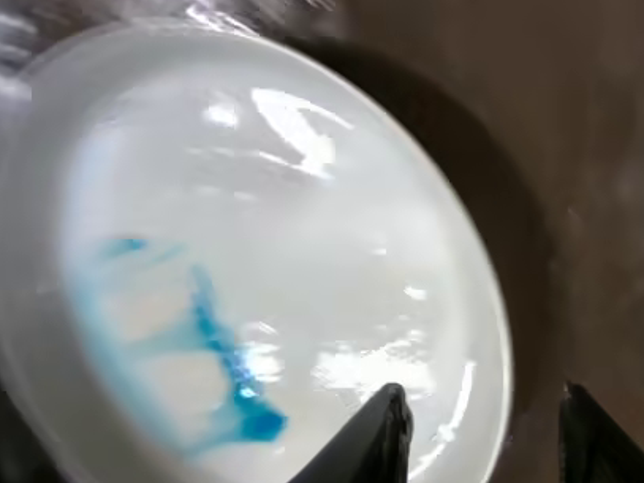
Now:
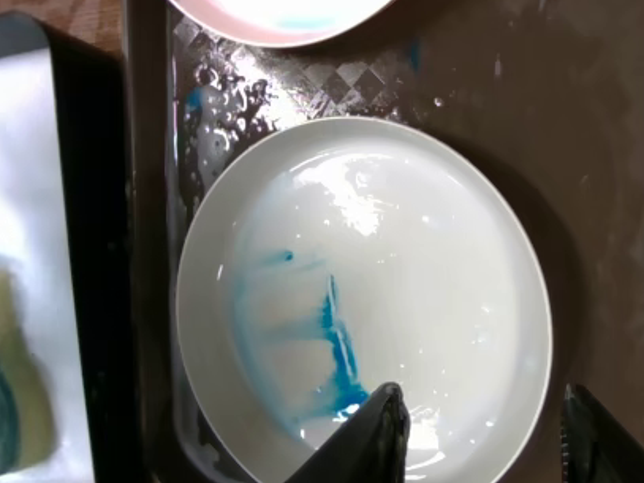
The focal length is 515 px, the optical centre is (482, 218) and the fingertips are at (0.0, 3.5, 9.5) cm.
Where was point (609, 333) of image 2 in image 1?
[594, 312]
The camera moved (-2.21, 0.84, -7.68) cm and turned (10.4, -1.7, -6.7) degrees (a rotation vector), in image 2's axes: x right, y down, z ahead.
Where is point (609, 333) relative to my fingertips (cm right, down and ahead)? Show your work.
In image 1: (594, 312)
Lens distortion: small
With the camera's turn undone = (594, 312) rotated by (-10.4, 1.7, 6.7) degrees = (599, 428)
Disparity in y = 428 − 333 = 95 px
Pixels from centre = 428 − 218 = 210 px
Depth = (focal length × move down − pixels from centre × move ahead) ÷ disparity = (515 × 0.84 − 210 × (-7.68)) ÷ 95 = (432.6 − (-1612.8)) ÷ 95 = 2045.4 ÷ 95 = 21.5 cm
Right of the camera = (x − centre x) × depth ÷ focal length = (609 − 482) × 21.5 ÷ 515 = 5.3 cm
Down from the camera = (y − centre y) × depth ÷ focal length = (333 − 218) × 21.5 ÷ 515 = 4.8 cm
Offset = (right, down, depth) − fingertips = (5.3, 4.8, 21.5) − (0.0, 3.5, 9.5) = (5.3, 1.3, 12.0) cm
Between the fingers? no
